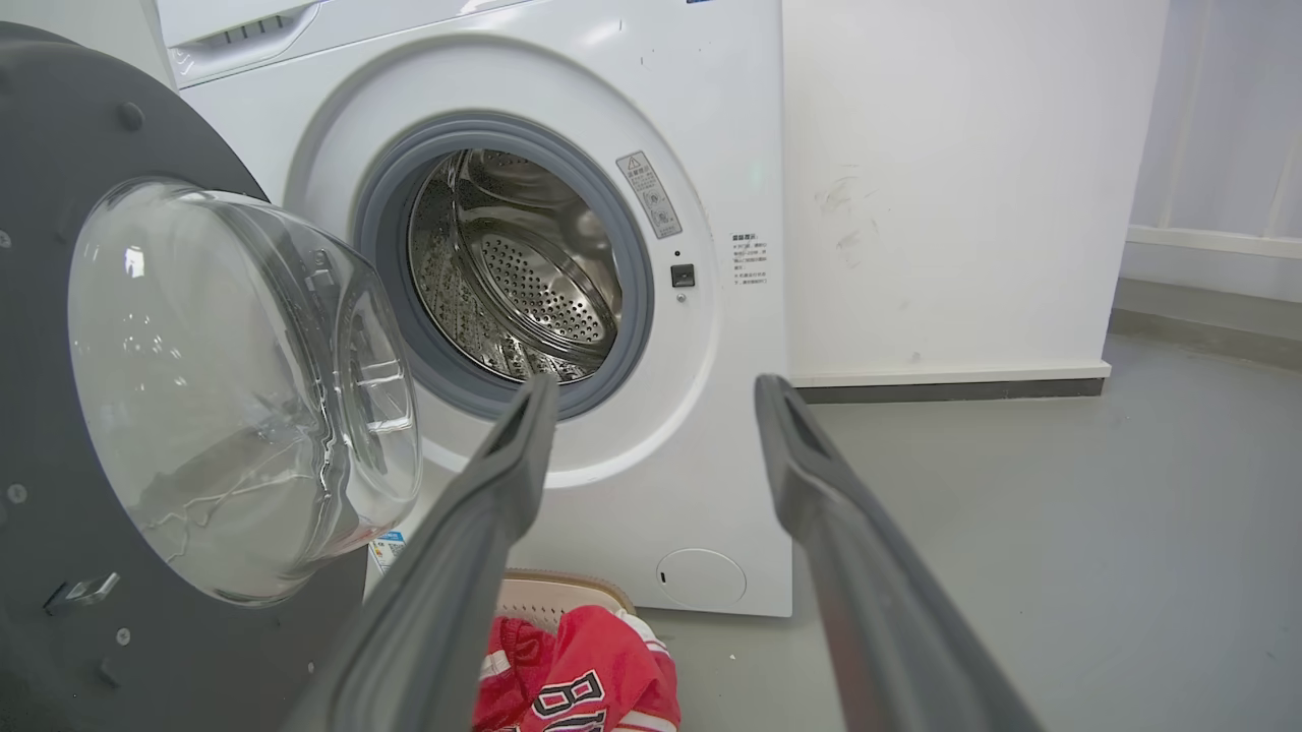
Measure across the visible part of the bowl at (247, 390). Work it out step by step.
Real size ≈ 26.4 cm
Opposite edges: (161, 177), (319, 567)
Apparent size = sqrt((319 - 161)^2 + (567 - 177)^2) = 421 px
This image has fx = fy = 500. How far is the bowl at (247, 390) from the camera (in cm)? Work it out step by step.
Depth = focal length * real size / apparent size = 500 * 26.4 / 421 = 31.4 cm
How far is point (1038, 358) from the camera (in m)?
1.018
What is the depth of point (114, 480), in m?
0.231
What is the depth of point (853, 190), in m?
0.963
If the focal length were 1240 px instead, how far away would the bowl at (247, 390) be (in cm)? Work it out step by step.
Depth = focal length * real size / apparent size = 1240 * 26.4 / 421 = 77.8 cm
